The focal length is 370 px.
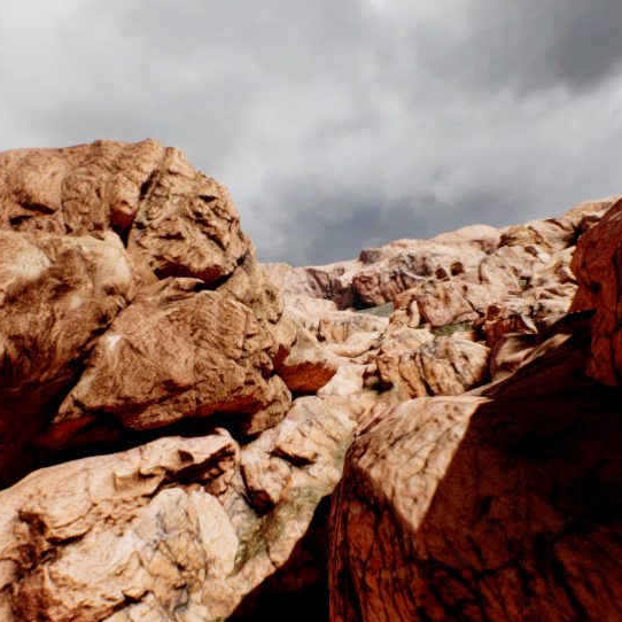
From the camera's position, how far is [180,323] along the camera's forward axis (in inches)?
1000

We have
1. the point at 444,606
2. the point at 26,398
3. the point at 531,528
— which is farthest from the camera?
the point at 26,398

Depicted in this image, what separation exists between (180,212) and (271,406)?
725 inches

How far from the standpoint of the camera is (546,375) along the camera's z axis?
53.3 feet

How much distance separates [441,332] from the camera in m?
50.4

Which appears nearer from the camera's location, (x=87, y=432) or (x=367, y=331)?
(x=87, y=432)

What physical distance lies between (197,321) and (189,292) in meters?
3.11

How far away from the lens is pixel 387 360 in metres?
43.3

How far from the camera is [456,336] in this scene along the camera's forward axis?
4768cm

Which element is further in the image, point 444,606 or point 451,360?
point 451,360

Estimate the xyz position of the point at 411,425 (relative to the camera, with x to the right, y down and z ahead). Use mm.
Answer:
(3463, 3943, 12590)

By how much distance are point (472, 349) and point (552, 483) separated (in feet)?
110

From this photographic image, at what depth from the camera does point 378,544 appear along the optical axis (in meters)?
10.4

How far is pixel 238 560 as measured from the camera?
1023 inches

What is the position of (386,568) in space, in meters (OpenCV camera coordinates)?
(2.03, 6.95, 9.84)

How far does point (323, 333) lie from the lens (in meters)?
76.9

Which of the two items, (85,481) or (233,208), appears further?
(233,208)

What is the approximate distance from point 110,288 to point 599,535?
26116mm

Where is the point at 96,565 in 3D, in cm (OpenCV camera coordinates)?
(-1105, 1314, 1906)

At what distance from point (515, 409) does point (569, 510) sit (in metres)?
3.88

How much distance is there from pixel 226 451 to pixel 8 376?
607 inches

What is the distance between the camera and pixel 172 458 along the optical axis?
79.9 feet

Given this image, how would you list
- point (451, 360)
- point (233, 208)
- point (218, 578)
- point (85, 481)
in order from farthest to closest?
point (451, 360)
point (233, 208)
point (218, 578)
point (85, 481)
